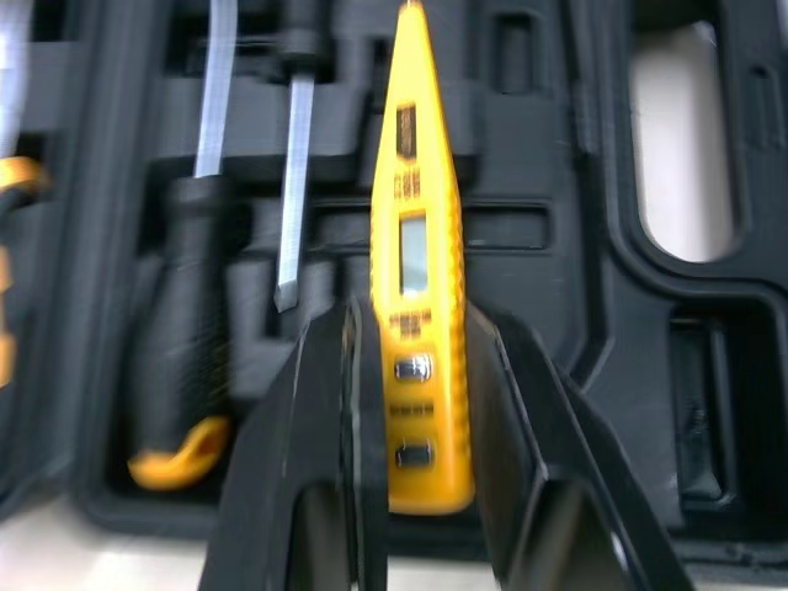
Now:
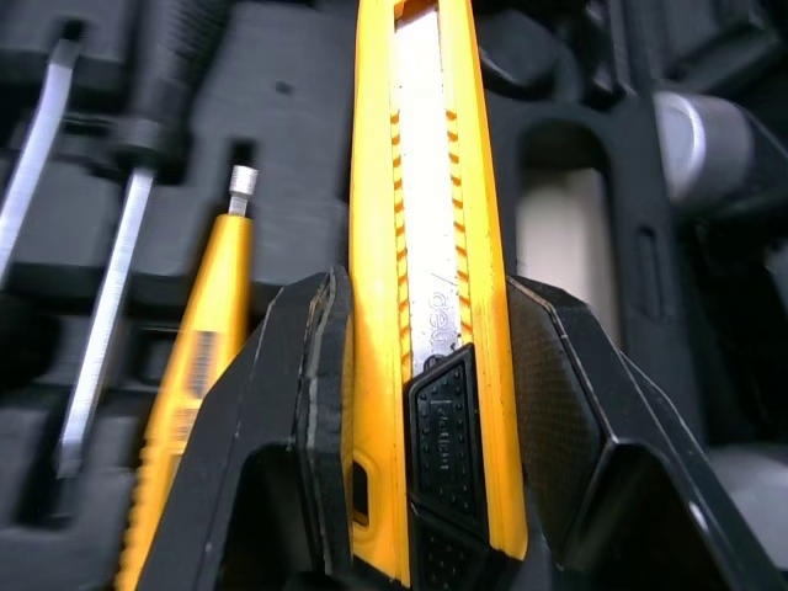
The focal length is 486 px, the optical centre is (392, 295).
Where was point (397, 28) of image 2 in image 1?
out of view
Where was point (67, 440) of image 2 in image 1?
[282, 284]
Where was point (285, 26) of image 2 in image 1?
out of view
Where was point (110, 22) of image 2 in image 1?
out of view
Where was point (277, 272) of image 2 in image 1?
hidden
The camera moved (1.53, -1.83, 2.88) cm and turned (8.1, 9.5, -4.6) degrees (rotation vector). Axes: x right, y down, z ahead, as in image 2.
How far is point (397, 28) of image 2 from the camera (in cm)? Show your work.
In image 1: out of view, so can't triangulate
Depth ≈ 11.7 cm
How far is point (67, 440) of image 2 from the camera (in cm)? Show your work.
In image 1: (282, 284)
Lens distortion: small
Corrected for the turn = (282, 284) rotated by (-8.1, -9.5, 4.6) degrees = (191, 342)
Disparity in x = 191 - 67 = 124 px
Pixels from centre = 191 - 392 = -201 px
Depth = (focal length · move right - pixels from centre · move ahead) / disparity = (486 · 1.53 - (-201) · 2.88) / 124 = (743.58 - (-578.88)) / 124 = 1322.46 / 124 = 10.7 cm
